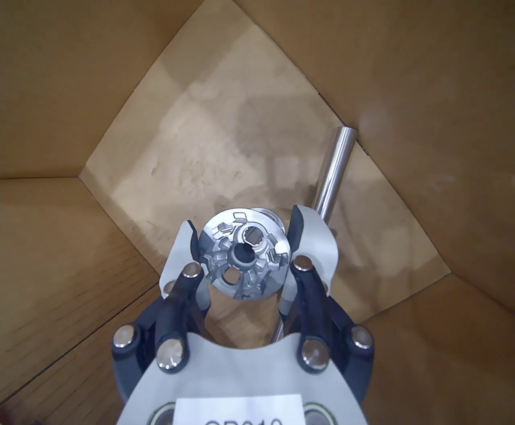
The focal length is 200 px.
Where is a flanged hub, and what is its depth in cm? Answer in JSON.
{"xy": [246, 256], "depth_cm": 11.0}
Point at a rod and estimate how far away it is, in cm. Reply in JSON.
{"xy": [336, 169], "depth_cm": 13.5}
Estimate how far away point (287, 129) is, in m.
0.148
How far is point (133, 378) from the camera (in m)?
0.057
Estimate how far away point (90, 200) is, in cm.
19.5
